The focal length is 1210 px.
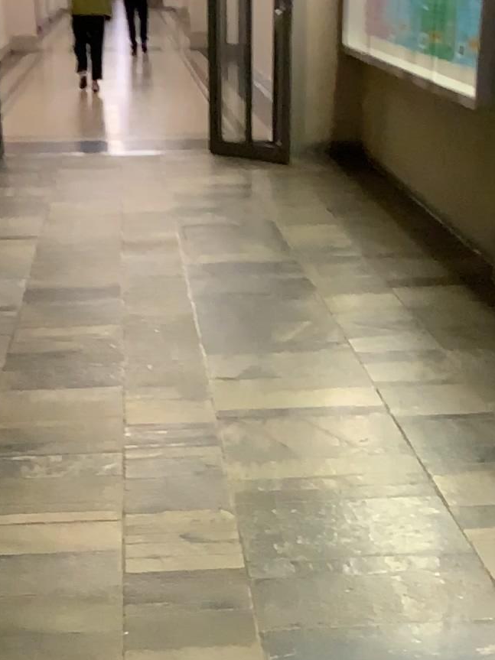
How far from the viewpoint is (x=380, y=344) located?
15.3 ft

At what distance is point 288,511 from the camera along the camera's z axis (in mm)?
3245

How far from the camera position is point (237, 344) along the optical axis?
4.63 m

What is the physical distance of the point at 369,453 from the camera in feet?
11.9

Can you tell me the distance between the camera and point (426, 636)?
264 centimetres

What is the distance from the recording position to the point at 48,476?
347 centimetres
